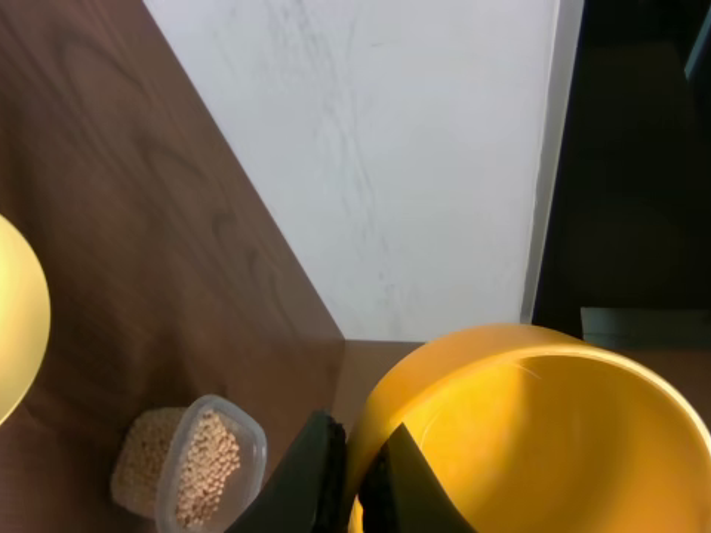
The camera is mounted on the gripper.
Looking through the camera, the surface at (88, 348) is about 0.377 m away.
In terms of distance to the camera, between the surface at (369, 317) and the surface at (240, 169) the larger belongs to the surface at (369, 317).
A string stretched from the surface at (526, 459) to the surface at (240, 169) would measure 0.544 m.
A string stretched from the surface at (369, 317) to the surface at (217, 77) would measure 0.577 m.
The surface at (217, 77) lies at roughly 0.492 m from the camera.
From the surface at (88, 348) to the surface at (381, 341) it is 0.728 m.
